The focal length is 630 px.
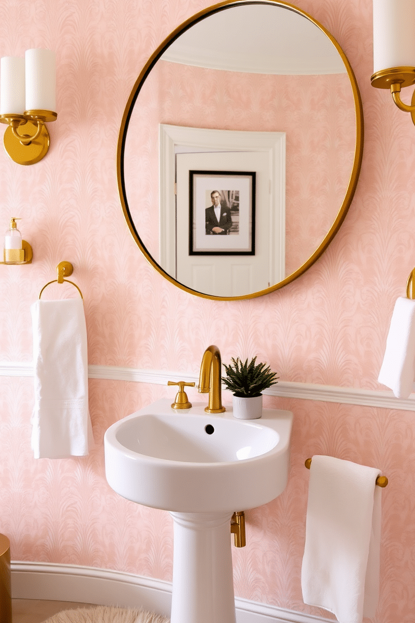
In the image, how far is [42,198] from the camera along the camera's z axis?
2.28 m

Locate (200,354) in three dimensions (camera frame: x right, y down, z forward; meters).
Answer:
(-0.02, 0.14, 2.10)

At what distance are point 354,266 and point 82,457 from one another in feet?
3.94

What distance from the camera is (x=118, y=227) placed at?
2.19m

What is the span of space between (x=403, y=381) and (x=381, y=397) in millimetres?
254

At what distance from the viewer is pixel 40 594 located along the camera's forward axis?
2.36 meters

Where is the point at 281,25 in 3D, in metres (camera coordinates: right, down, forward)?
(0.22, -0.85, 1.89)

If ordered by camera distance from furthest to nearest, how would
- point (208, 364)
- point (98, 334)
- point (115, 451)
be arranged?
1. point (98, 334)
2. point (208, 364)
3. point (115, 451)

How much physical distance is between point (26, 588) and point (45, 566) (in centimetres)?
11

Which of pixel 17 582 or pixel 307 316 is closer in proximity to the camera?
pixel 307 316

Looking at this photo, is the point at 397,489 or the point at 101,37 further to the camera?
the point at 101,37

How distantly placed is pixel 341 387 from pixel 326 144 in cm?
72

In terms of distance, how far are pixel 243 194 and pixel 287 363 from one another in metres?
0.54

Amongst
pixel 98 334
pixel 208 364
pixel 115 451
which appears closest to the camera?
pixel 115 451

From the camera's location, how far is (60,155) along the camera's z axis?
225 cm

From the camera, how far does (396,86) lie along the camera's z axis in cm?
159

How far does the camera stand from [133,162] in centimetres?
213

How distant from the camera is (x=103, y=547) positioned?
2.31 metres

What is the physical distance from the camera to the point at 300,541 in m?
1.98

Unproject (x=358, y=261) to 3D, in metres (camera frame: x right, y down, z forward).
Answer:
(0.44, -0.15, 1.85)

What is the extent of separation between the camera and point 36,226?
230 centimetres

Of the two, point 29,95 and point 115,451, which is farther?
point 29,95

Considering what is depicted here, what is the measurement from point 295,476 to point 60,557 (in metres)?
1.00
